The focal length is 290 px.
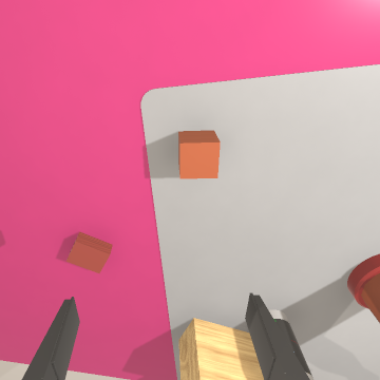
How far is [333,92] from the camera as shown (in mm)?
289

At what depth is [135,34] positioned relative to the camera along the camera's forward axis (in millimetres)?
249

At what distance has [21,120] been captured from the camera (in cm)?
27.4

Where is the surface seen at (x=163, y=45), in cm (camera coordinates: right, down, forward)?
(-2.5, -13.1, 25.5)

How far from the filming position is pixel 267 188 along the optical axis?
0.335m

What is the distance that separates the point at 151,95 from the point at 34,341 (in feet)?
1.442

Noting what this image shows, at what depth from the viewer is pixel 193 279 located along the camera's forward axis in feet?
1.302

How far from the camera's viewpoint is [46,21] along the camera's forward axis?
0.776ft

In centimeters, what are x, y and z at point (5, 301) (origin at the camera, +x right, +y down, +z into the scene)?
(-27.4, 16.5, 39.6)

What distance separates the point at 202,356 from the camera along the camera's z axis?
388 mm

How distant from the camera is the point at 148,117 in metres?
0.284

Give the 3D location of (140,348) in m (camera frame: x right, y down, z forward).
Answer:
(-0.083, 0.264, 0.468)

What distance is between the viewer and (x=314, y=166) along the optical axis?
0.326 m
